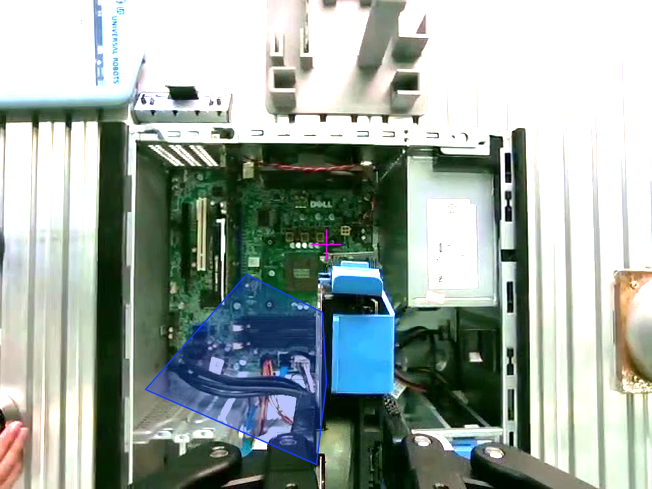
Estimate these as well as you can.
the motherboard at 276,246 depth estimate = 488 mm.
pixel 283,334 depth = 480 mm.
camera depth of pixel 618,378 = 509 mm.
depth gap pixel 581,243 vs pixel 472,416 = 134 mm.
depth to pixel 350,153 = 351 mm.
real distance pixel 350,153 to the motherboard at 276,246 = 178 mm.
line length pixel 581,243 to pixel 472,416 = 288 mm.
